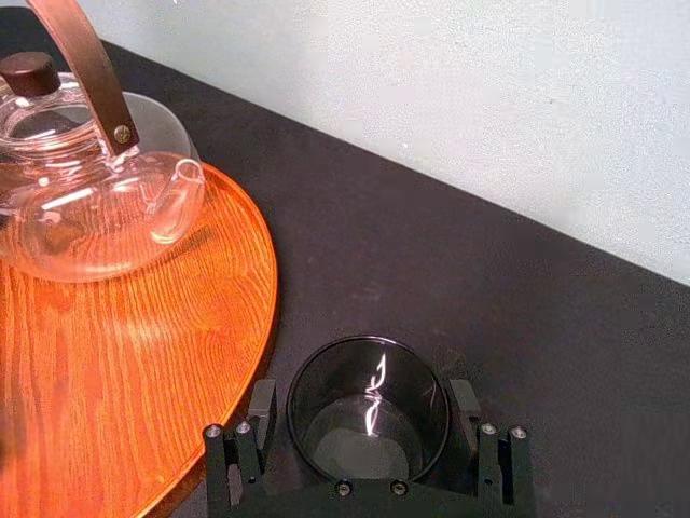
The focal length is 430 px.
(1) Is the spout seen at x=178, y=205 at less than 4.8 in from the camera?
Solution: No.
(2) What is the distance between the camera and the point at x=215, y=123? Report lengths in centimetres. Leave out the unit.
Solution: 42.6
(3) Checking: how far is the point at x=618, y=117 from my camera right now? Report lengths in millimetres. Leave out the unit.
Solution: 263
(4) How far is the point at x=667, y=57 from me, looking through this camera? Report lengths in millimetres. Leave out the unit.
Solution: 233
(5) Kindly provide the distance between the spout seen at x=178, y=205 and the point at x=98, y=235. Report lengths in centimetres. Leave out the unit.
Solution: 5.1
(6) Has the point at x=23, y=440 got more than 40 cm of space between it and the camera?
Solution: No.
